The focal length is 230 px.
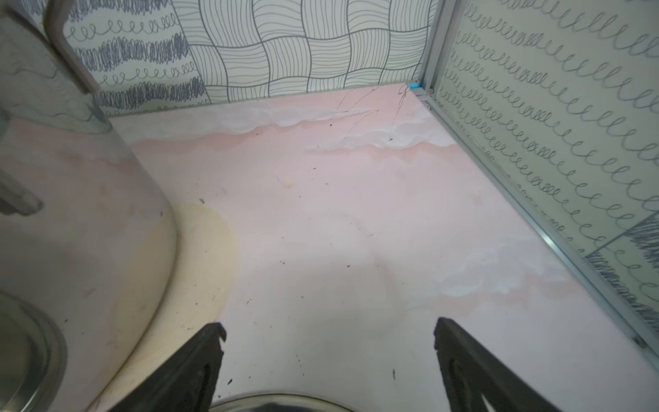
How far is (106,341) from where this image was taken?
134mm

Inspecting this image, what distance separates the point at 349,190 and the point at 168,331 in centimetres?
18.9

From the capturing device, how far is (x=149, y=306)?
162 mm

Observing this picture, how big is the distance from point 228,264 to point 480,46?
42.6 centimetres

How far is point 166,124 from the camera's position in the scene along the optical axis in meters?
0.328

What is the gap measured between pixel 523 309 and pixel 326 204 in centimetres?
17.7

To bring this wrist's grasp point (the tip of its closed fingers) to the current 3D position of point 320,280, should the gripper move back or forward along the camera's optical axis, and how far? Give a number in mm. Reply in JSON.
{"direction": "forward", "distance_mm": 93}

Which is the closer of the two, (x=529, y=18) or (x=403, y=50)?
(x=529, y=18)

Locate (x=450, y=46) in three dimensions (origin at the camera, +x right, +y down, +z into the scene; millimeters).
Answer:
(208, -242, 386)

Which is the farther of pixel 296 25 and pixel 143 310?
pixel 296 25

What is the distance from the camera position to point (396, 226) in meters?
0.219

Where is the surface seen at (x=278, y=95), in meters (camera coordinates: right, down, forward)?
(-0.085, -0.175, 0.410)

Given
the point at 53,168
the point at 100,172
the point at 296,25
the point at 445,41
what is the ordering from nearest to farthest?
the point at 53,168 → the point at 100,172 → the point at 296,25 → the point at 445,41

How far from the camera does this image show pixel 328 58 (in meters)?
0.386

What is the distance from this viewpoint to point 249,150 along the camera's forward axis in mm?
290

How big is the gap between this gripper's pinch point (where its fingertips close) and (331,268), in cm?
9.9

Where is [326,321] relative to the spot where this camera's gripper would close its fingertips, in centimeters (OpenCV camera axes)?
(0.0, 3.2, 7.4)

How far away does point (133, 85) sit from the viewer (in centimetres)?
35.3

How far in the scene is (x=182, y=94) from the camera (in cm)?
37.6

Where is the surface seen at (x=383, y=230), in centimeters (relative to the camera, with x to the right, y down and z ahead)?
(5.4, 2.6, 21.7)

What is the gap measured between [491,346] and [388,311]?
0.071 metres

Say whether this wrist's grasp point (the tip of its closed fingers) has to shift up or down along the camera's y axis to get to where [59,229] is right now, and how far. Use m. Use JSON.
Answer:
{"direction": "up", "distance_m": 0.038}

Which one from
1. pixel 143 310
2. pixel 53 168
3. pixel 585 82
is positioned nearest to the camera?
pixel 53 168

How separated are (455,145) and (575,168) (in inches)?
4.59

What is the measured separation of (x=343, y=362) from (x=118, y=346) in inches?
5.60

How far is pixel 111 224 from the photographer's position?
135 mm
